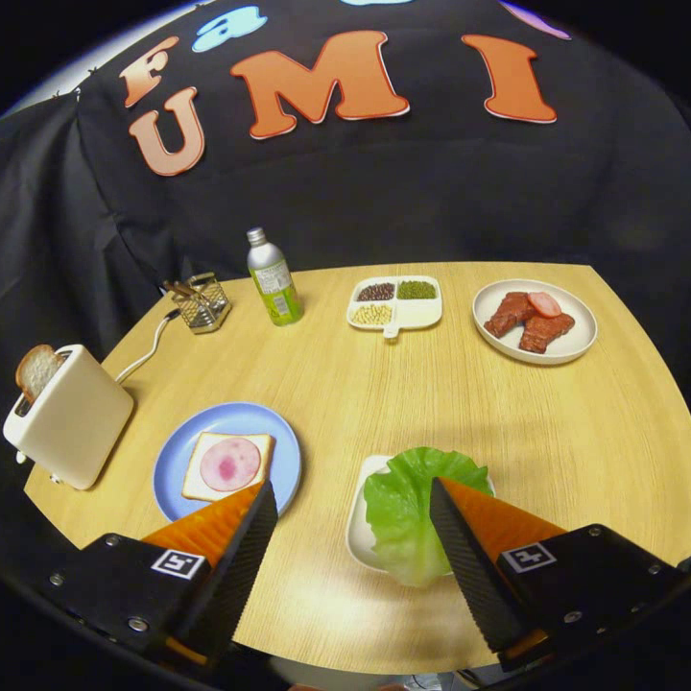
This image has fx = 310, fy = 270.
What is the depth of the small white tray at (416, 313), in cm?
51.8
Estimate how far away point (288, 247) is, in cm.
76.7
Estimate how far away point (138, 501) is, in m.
0.316
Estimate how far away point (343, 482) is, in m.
0.310
